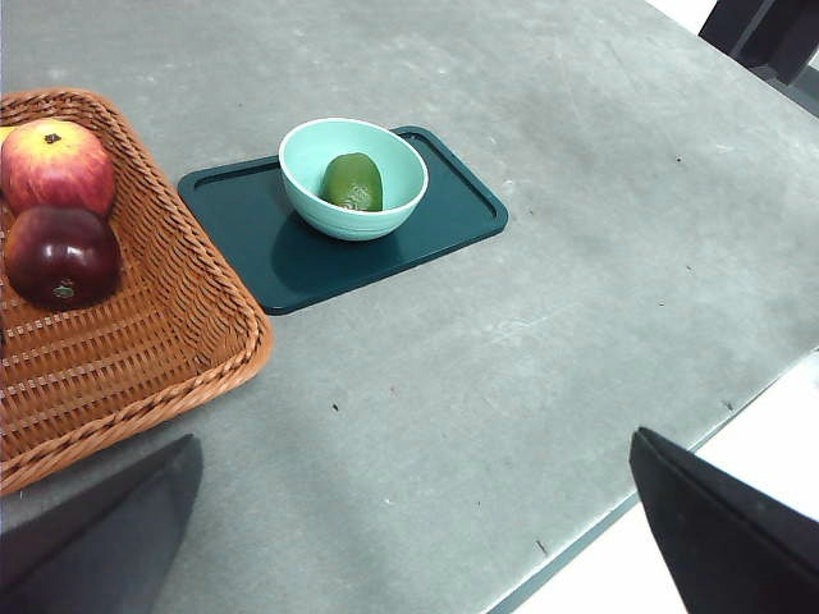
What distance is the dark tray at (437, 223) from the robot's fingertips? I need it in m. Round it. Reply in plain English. The gap is 0.42 metres.
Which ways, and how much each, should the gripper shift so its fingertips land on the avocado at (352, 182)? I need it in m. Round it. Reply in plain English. It's 0.05 metres to the left, 0.00 metres up and 0.37 metres forward.
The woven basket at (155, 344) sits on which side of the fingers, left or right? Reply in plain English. left
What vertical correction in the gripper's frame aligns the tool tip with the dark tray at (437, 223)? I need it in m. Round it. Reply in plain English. The gripper's vertical error to the dark tray at (437, 223), expressed in its own frame, is 0.04 metres down.
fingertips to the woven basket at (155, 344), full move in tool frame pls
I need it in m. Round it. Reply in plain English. In the end effector's frame, the offset from the fingertips to the woven basket at (155, 344) is 0.17 metres to the left, 0.09 metres down and 0.24 metres forward.
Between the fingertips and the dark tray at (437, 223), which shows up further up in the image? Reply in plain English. In the image, the dark tray at (437, 223) appears further up.
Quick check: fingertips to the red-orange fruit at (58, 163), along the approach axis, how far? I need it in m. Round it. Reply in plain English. 0.28 metres or so.
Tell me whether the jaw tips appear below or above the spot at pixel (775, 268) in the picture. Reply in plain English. The jaw tips appear below the spot at pixel (775, 268) in the picture.
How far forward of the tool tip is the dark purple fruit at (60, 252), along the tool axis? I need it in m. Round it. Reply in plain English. 0.23 metres in the pointing direction.
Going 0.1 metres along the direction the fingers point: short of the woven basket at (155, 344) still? yes
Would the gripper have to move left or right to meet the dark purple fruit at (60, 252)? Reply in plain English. The dark purple fruit at (60, 252)? left.
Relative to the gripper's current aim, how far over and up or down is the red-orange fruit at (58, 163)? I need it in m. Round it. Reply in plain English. Jog 0.23 metres to the left and 0.03 metres up.
